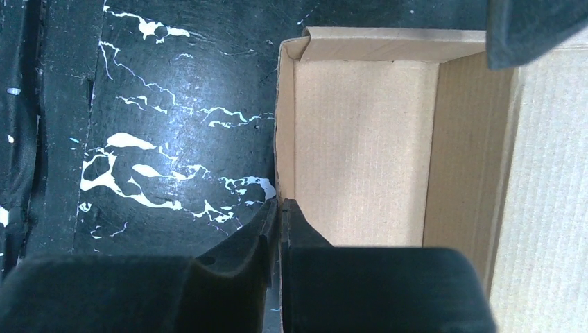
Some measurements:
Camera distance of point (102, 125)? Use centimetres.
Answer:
I'd estimate 16.8 cm.
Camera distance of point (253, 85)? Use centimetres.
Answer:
I'd estimate 17.3 cm.
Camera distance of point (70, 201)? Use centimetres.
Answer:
I'd estimate 17.8 cm.
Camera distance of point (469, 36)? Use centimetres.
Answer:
I'd estimate 13.0 cm.
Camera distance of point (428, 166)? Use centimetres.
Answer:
I'd estimate 19.0 cm.
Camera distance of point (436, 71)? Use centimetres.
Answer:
I'd estimate 17.7 cm.
